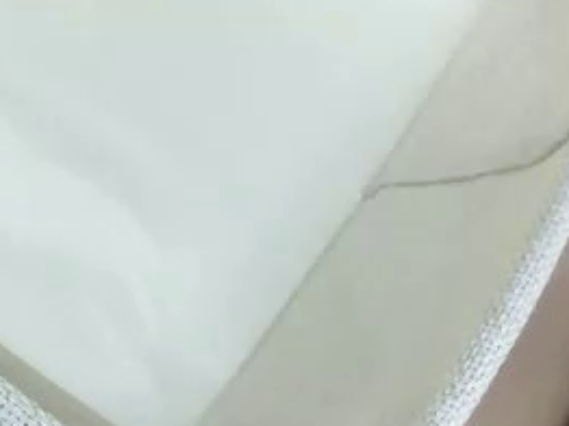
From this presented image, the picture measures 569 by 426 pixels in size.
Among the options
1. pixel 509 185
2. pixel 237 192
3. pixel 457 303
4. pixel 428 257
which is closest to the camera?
pixel 457 303

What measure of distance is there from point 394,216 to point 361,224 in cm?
2.0

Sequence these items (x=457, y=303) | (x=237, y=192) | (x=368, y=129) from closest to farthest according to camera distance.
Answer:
(x=457, y=303) < (x=237, y=192) < (x=368, y=129)

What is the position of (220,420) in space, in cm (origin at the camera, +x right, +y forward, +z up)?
(-1.9, 24.1, -6.5)

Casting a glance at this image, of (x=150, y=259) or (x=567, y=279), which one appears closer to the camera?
(x=150, y=259)

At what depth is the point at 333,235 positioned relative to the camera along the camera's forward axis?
10.80 inches

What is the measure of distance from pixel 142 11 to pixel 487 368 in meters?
0.195

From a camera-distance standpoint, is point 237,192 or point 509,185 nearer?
point 509,185

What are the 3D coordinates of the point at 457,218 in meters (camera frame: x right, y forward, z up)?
(0.046, 0.207, -0.001)

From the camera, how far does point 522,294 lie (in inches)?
5.35

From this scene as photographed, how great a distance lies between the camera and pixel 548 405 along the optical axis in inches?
11.62

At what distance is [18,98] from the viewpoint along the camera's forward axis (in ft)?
0.832

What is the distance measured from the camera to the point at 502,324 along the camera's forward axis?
13.3 cm

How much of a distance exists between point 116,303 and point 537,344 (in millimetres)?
165

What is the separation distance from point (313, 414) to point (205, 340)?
70mm

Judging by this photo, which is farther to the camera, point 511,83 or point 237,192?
point 237,192

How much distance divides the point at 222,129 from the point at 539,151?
127 millimetres

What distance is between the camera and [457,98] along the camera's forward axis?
279 millimetres

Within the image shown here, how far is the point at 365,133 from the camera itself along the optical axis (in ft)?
0.948

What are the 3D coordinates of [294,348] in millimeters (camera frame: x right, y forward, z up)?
(3, 236, -41)

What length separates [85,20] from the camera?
0.268 meters

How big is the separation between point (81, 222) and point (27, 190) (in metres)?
0.021

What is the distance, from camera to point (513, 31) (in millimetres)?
282
